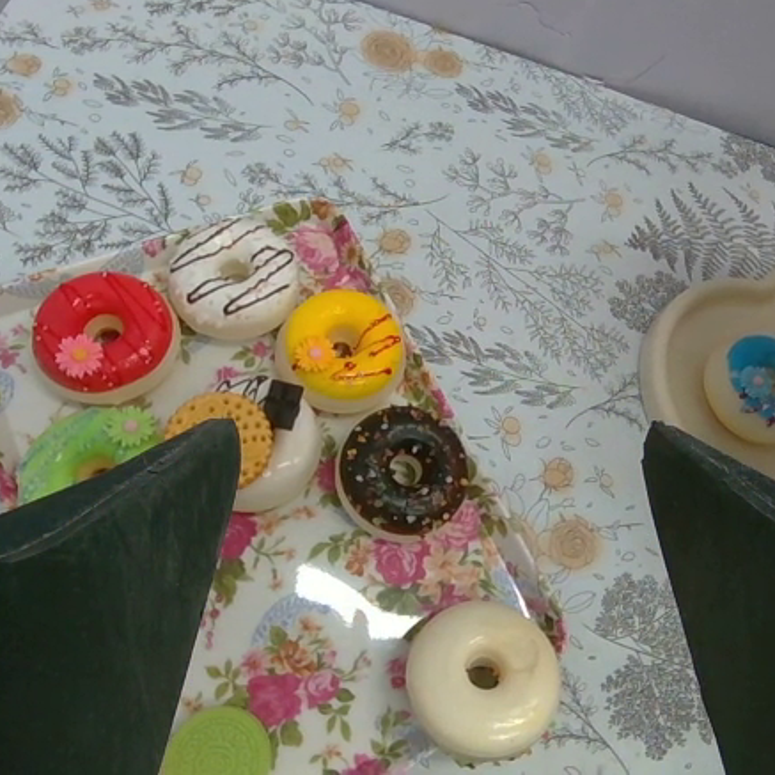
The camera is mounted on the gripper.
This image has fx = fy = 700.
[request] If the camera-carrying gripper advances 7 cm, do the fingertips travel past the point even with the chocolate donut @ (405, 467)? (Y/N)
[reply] N
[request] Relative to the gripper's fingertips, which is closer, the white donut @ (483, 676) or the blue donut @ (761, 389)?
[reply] the white donut
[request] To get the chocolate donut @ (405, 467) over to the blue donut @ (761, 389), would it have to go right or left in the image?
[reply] right
